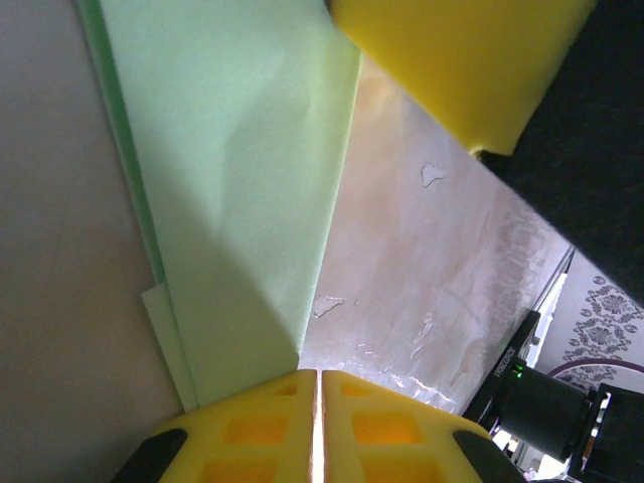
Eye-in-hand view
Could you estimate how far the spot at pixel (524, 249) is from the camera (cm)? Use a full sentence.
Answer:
The camera's distance to the spot at pixel (524, 249) comes out to 27.3 centimeters.
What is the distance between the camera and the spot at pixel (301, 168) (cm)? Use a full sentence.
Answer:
In camera coordinates, the spot at pixel (301, 168) has a depth of 7.4 centimeters.
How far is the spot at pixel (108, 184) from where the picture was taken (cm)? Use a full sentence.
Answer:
The camera's distance to the spot at pixel (108, 184) comes out to 4.9 centimeters.
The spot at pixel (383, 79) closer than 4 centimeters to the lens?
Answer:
no
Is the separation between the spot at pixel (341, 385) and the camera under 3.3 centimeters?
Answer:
no
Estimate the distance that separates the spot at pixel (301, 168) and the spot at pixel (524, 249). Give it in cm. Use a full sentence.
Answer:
Measured in 3D, the distance from the spot at pixel (301, 168) to the spot at pixel (524, 249) is 24.8 centimeters.
